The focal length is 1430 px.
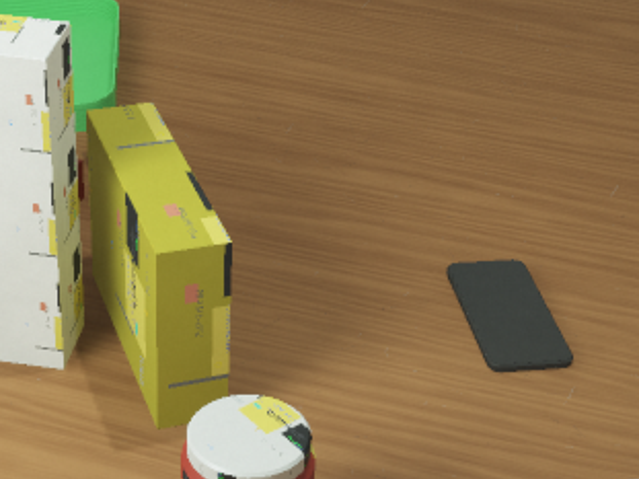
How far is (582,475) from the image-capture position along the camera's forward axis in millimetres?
1039

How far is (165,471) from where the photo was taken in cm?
101.6

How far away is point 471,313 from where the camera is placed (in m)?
1.19

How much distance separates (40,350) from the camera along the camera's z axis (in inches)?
43.20

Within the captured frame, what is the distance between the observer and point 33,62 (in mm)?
962

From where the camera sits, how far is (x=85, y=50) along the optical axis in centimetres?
155.9

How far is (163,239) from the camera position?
3.217 ft

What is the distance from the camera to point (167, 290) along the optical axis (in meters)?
0.99
